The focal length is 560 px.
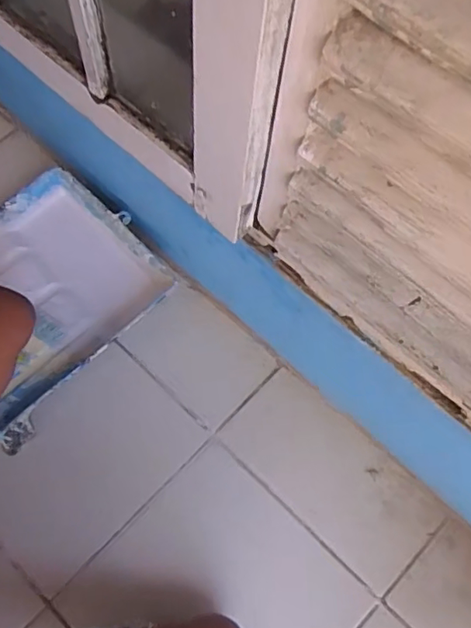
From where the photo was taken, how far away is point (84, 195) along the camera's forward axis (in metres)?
0.910

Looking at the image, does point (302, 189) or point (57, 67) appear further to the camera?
point (57, 67)

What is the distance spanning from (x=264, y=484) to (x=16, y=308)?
0.423m

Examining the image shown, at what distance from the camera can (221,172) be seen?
1.860ft

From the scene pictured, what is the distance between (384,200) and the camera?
449 mm

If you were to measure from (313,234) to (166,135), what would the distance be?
18.9cm

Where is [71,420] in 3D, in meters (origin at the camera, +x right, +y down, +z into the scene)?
(-0.255, 0.166, 0.844)

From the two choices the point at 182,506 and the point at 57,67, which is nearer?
the point at 57,67

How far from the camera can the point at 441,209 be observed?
407mm

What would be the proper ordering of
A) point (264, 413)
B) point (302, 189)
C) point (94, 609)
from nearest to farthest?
point (302, 189) < point (94, 609) < point (264, 413)

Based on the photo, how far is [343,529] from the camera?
0.778 meters

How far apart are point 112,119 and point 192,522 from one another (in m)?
0.538

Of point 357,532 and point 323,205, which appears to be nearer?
point 323,205

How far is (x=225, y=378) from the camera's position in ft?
2.809

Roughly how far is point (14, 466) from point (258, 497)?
0.369m

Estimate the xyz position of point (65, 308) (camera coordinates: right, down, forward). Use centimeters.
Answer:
(-27.1, -0.8, 87.3)

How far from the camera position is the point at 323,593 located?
736 mm

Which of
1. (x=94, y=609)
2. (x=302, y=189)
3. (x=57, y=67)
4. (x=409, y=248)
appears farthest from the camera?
(x=94, y=609)

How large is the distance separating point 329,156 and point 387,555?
0.573 m

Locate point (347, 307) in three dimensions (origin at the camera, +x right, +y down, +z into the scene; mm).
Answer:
(120, -6, 615)

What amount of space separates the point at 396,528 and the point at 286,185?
523 mm

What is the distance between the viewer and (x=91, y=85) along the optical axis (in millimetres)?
602

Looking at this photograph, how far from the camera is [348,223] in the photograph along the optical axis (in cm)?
49.9
